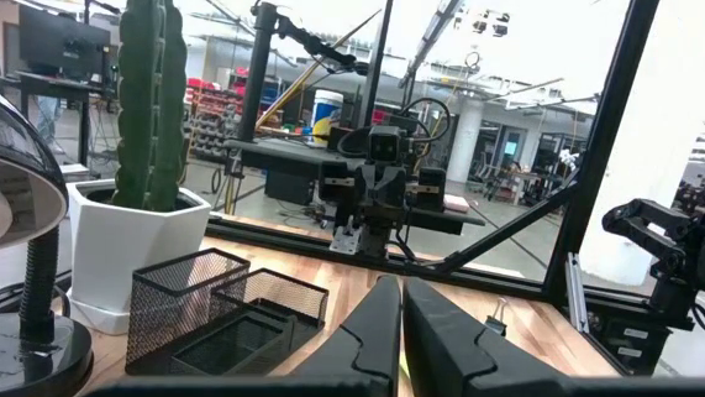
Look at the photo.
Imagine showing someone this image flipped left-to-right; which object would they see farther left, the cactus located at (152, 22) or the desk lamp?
the cactus

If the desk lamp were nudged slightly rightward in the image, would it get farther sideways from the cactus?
no

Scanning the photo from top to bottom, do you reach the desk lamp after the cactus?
yes

